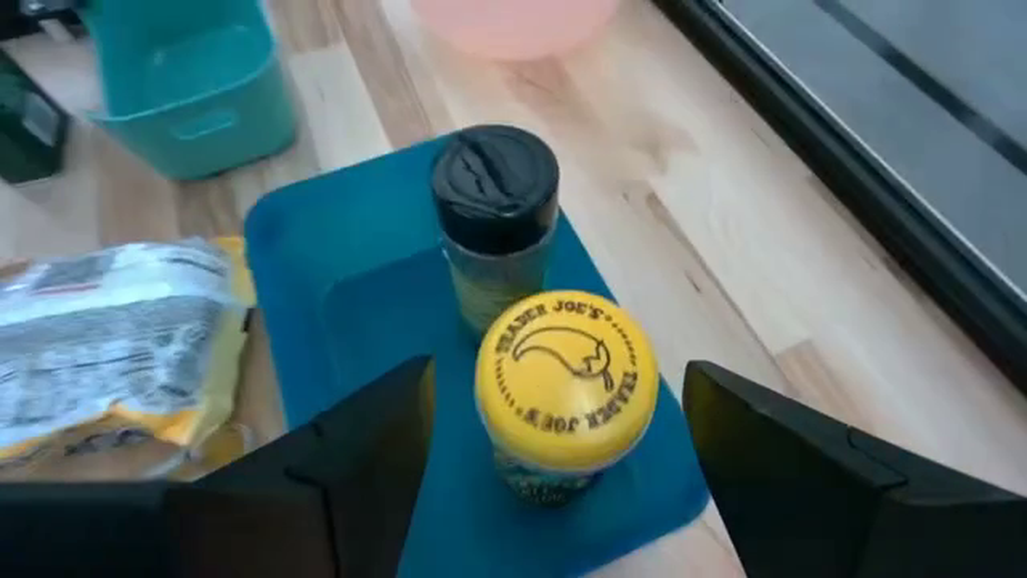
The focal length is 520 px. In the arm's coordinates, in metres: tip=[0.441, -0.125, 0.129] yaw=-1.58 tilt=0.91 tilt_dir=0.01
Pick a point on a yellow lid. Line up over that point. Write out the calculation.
Yellow lid: at (568, 374)
Spot straight below the gripper: (559, 419)
Gap right in the image ≈ 0.003 m
Gap up in the image ≈ 0.012 m
Image right, in the arm's axes = (cos(yaw), sin(yaw)) = (cos(-1.58), sin(-1.58)) = (-0.009, -1.000)
Image up, in the arm's axes = (-sin(yaw), cos(yaw)) = (1.000, -0.009)
Move = gap right × image right + gap up × image up = 0.003 × (-0.009, -1.000) + 0.012 × (1.000, -0.009) = (0.012, -0.003) m
Goal = tip + move = (0.441, -0.125) + (0.012, -0.003) = (0.453, -0.128) m
Length of the move = √(0.012² + (-0.003)²) = 0.012 m
Lined up to begin with (within 0.02 m)? 0.012 < 0.02, so yes
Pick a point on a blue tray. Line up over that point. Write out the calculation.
Blue tray: at (350, 273)
Spot straight below the gripper: (559, 419)
Gap right in the image ≈ -0.102 m
Gap up in the image ≈ 0.114 m
Image right, in the arm's axes = (cos(yaw), sin(yaw)) = (cos(-1.58), sin(-1.58)) = (-0.009, -1.000)
Image up, in the arm's axes = (-sin(yaw), cos(yaw)) = (1.000, -0.009)
Move = gap right × image right + gap up × image up = -0.102 × (-0.009, -1.000) + 0.114 × (1.000, -0.009) = (0.115, 0.101) m
Goal = tip + move = (0.441, -0.125) + (0.115, 0.101) = (0.556, -0.024) m
Length of the move = √(0.115² + 0.101²) = 0.153 m
Lined up to begin with (within 0.02 m)? 0.153 ≥ 0.02, so no
